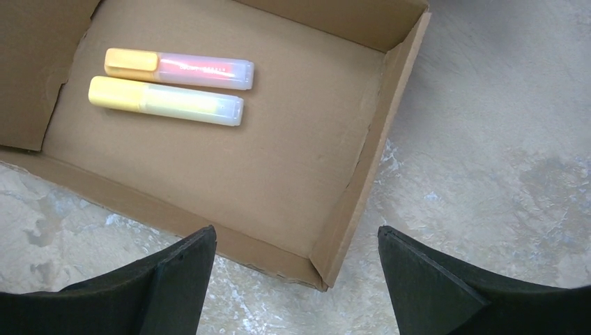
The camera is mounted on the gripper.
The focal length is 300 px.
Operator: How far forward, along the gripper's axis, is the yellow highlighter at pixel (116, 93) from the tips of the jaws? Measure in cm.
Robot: 11.8 cm
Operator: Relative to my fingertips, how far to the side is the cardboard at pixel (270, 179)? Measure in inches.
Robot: left: 0.9 in
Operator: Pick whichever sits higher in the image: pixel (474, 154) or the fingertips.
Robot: pixel (474, 154)
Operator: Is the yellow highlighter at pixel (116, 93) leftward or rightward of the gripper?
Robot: left
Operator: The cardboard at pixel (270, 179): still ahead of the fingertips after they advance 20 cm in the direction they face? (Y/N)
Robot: N
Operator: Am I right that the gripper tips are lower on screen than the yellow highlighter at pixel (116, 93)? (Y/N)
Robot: Y
